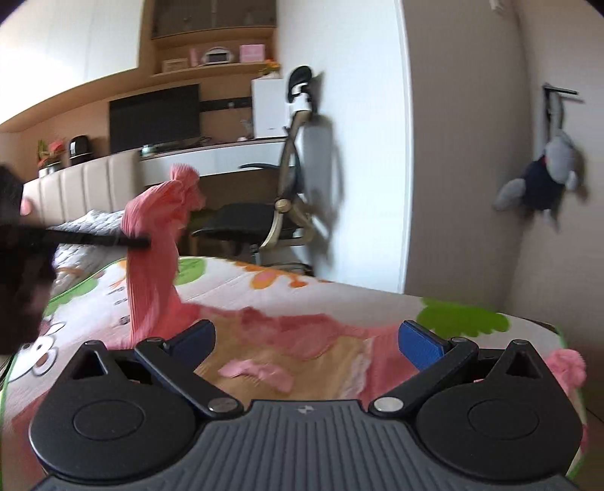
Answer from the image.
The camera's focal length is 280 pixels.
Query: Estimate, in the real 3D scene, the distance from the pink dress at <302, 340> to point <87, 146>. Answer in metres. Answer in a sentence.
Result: The vector from the pink dress at <302, 340> to point <87, 146> has a length of 2.13 metres.
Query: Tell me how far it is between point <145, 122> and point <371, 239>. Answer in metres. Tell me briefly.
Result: The distance of point <145, 122> from point <371, 239> is about 1.69 metres.
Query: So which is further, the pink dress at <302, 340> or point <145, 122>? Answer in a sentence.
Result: Between the pink dress at <302, 340> and point <145, 122>, the one lying at greater depth is point <145, 122>.
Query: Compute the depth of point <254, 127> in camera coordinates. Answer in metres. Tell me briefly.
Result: Point <254, 127> sits 1.60 metres from the camera.
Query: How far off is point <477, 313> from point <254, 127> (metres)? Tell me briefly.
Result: From point <254, 127> to point <477, 313> it is 1.63 metres.
